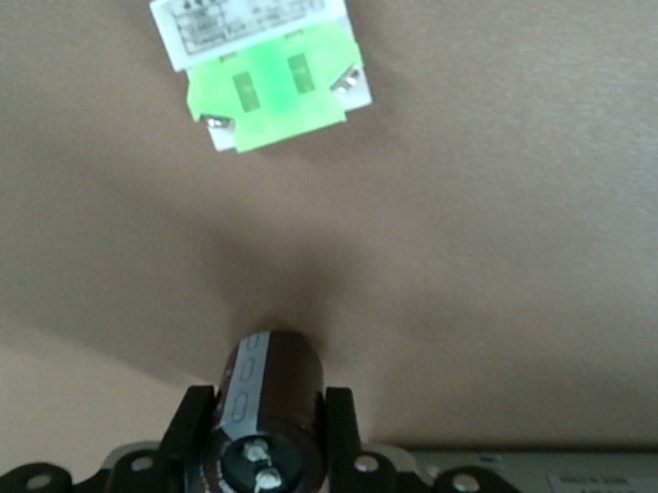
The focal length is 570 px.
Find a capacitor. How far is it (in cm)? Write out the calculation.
Pixel: (264, 454)
Opposite edges: (213, 424), (320, 424)
Span in the image = 320 - 213 = 107 px
Physical span ≈ 2.6 cm
Depth = focal length · physical span / span in the image = 570 · 2.6 / 107 = 13.9 cm
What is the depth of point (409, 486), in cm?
11.7
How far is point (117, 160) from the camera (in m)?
0.148
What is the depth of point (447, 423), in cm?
17.6
